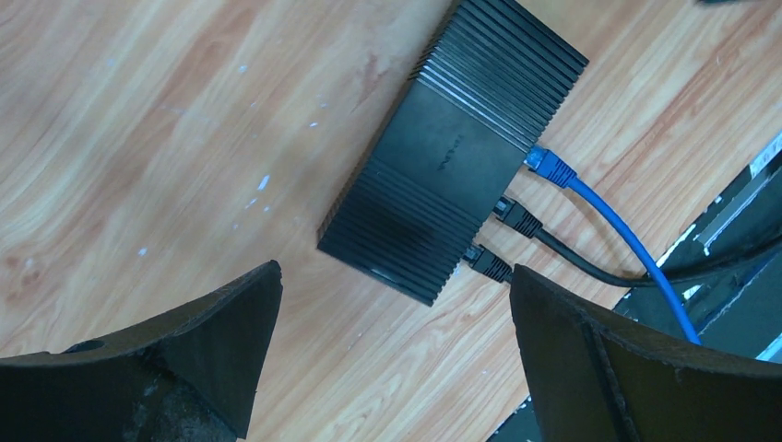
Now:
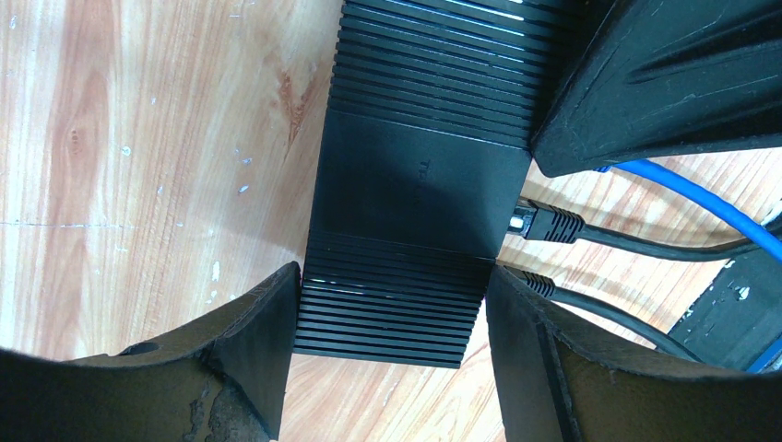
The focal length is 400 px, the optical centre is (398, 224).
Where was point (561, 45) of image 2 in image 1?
[552, 88]
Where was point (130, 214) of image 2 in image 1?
[221, 114]
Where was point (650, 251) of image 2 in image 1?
[579, 264]
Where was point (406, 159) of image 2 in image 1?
[444, 126]
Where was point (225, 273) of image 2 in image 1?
[270, 186]
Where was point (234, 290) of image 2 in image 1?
[271, 203]
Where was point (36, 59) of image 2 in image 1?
out of view
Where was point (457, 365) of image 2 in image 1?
[430, 302]
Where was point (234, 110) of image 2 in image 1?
[331, 67]
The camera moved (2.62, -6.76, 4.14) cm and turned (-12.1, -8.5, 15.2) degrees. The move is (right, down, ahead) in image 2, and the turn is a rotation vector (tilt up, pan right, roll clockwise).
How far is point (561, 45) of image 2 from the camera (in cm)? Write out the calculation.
Match in image 1: (552, 88)
Lens distortion: small
Without the rotation = (552, 88) rotated by (12.1, 8.5, -15.2) degrees = (585, -82)
Disparity in y = -82 - 45 = -127 px
Pixels from centre = -82 - 224 = -306 px
Depth = (focal length × move down - pixels from centre × move ahead) / disparity = (400 × (-6.76) - (-306) × 4.14) / (-127) = (-2704 - (-1266.84)) / (-127) = -1437.16 / (-127) = 11.3 cm
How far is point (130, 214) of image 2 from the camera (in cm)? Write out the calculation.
Match in image 1: (221, 114)
Lens distortion: small
Without the rotation = (221, 114) rotated by (12.1, 8.5, -15.2) degrees = (245, 72)
Disparity in y = 72 - 214 = -142 px
Pixels from centre = 72 - 224 = -152 px
Depth = (focal length × move down - pixels from centre × move ahead) / disparity = (400 × (-6.76) - (-152) × 4.14) / (-142) = (-2704 - (-629.28)) / (-142) = -2074.72 / (-142) = 14.6 cm
